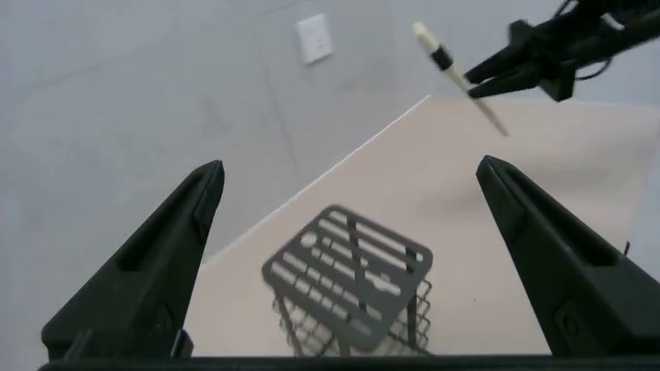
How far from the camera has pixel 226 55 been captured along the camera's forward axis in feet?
2.12

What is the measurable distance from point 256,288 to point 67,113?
0.40m

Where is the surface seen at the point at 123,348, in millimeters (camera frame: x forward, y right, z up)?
(64, -39, -30)

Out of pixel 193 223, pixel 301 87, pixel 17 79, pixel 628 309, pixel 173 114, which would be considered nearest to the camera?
pixel 628 309

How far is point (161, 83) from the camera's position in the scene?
56.4 cm

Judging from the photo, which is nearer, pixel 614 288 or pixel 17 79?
pixel 614 288

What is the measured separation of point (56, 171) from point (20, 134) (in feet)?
0.20

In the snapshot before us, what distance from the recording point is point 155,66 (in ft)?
1.81

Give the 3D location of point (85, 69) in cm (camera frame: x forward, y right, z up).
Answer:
(48.0, -35.0, 17.5)

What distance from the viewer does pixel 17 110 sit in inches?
17.08

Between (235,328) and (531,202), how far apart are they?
0.54m

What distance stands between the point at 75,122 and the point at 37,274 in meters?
0.22

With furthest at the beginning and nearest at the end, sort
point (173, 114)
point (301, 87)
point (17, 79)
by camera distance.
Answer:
point (301, 87) > point (173, 114) > point (17, 79)

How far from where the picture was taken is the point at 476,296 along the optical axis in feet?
1.67

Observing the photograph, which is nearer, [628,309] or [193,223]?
[628,309]

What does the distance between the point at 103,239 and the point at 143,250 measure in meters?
0.55

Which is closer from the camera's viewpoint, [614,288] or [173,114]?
[614,288]

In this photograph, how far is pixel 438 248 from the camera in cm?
60.8

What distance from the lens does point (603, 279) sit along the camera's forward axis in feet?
0.24

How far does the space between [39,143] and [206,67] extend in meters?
0.29

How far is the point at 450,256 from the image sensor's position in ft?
1.93

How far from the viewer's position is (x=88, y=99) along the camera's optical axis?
490mm

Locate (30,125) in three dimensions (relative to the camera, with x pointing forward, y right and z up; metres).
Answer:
(0.446, -0.398, 0.088)
